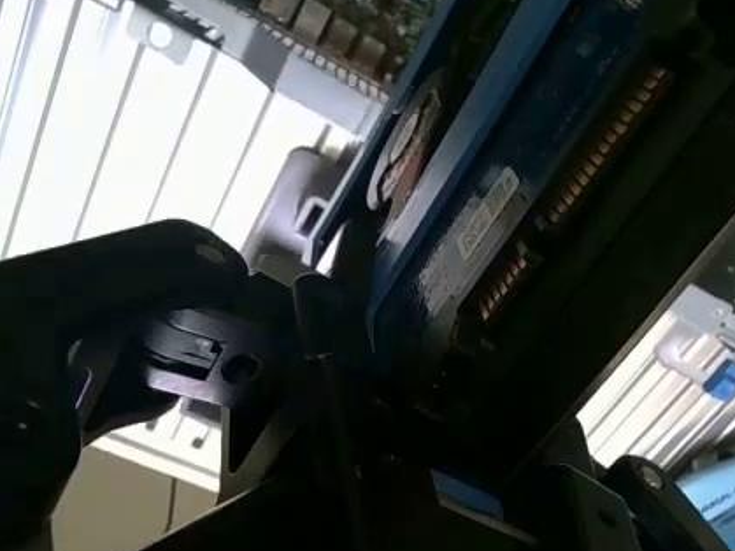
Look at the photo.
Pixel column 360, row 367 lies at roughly 10 centimeters from the camera.
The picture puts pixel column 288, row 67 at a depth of 27 centimeters.
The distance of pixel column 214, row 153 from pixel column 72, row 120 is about 9 centimeters.
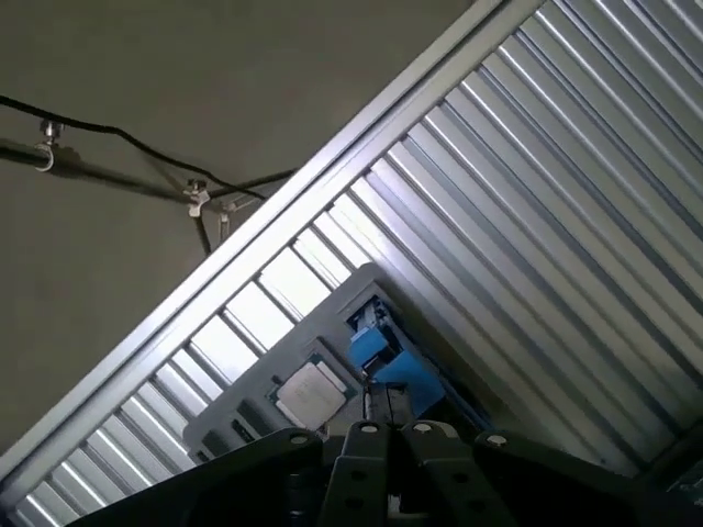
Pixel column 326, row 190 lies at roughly 34 centimeters from the camera.
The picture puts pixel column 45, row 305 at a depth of 115 centimeters.
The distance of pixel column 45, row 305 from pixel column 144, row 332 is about 104 centimeters.
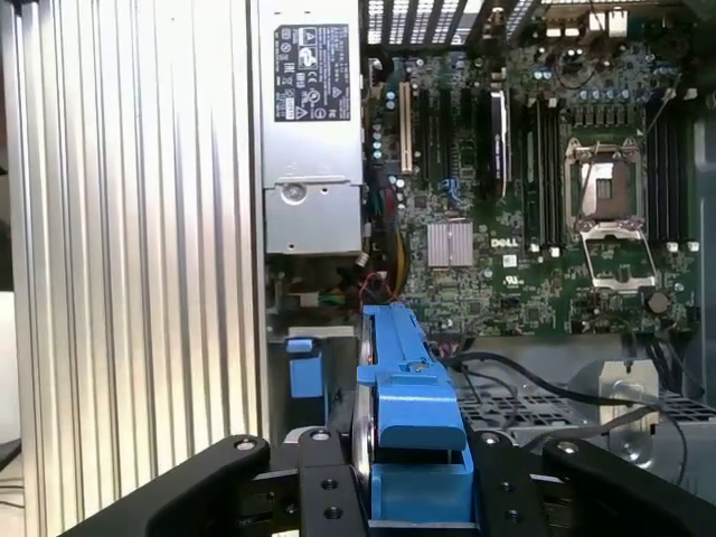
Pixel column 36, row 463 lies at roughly 46 centimeters from the camera.
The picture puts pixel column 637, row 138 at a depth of 43 centimeters.
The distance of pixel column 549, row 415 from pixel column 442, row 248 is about 18 centimeters.
